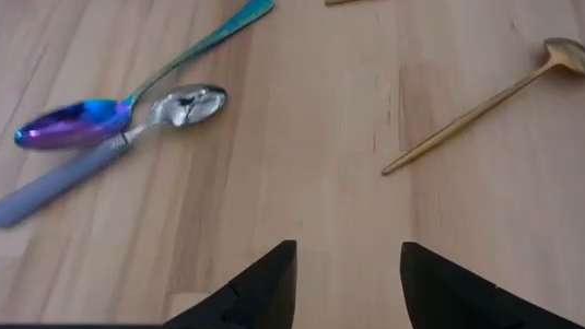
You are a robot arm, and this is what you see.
> Which way should the gripper move sideways to bump into the lavender-blue handle at (25, 201), right or left, from the camera's view?
Left
> If this photo were printed on thin paper and viewed from the front, which side would the lavender-blue handle at (25, 201) be on, left or right?
Left
